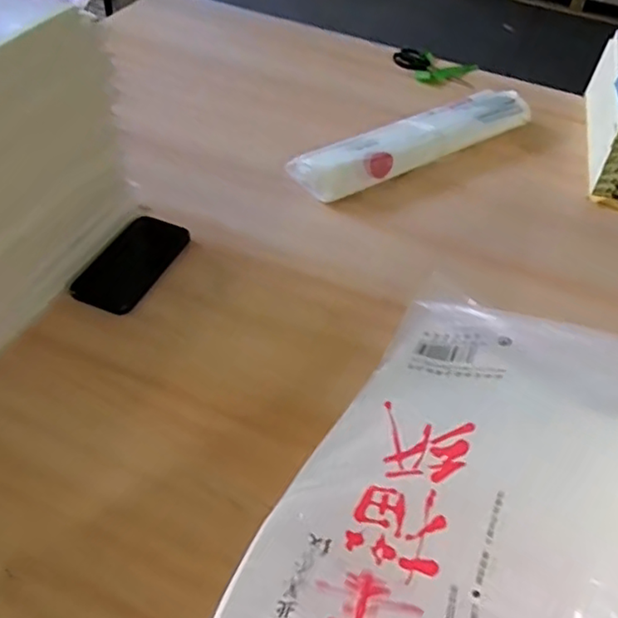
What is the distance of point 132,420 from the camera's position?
1.954 ft

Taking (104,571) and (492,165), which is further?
(492,165)

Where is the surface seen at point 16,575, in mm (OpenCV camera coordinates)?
(-224, 204, 484)

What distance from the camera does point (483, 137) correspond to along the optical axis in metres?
0.95

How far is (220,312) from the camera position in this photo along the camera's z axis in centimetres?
69.3

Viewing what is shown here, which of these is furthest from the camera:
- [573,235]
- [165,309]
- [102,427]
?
[573,235]

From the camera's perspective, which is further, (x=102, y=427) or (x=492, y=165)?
(x=492, y=165)

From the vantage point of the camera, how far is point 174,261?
2.411 ft

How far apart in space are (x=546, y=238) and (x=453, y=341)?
0.988 ft

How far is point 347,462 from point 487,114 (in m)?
0.67

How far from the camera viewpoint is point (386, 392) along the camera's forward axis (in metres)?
0.58

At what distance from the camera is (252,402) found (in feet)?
2.02

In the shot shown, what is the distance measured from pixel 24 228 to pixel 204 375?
225 mm

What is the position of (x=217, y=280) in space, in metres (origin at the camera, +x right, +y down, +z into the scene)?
(-0.106, -0.033, 0.720)

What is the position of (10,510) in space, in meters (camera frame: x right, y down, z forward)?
(-0.242, 0.163, 0.512)

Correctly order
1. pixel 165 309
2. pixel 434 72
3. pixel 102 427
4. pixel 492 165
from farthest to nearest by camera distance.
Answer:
pixel 434 72 > pixel 492 165 > pixel 165 309 > pixel 102 427

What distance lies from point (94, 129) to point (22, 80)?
0.10m

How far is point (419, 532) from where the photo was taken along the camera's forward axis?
0.44m

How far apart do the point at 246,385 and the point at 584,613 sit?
36.0 centimetres

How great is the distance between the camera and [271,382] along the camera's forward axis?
63.0 cm

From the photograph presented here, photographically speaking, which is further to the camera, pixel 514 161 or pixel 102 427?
pixel 514 161

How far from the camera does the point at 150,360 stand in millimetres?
648

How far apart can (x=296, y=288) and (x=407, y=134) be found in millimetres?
333
